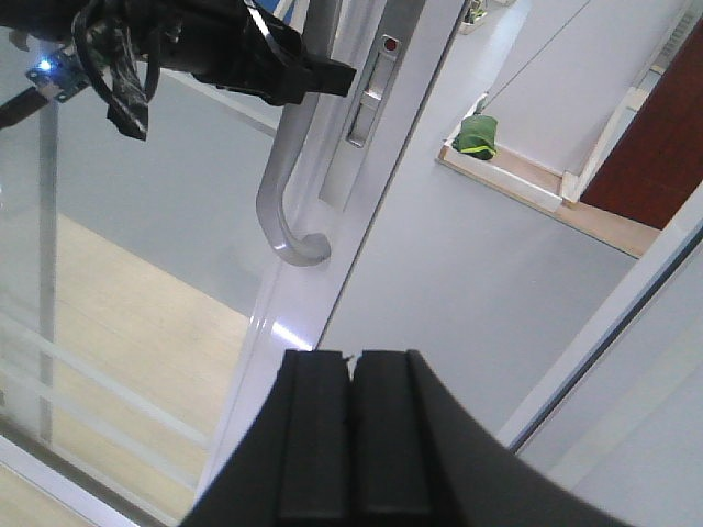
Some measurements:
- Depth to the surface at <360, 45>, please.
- Estimated at 0.407 metres.
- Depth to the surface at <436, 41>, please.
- Estimated at 0.385 metres.
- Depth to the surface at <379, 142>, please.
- Estimated at 0.438 metres.
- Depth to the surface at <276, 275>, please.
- Estimated at 0.548 metres.
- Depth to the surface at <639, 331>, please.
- Estimated at 0.416 metres.
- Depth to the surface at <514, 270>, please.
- Estimated at 2.106 metres.
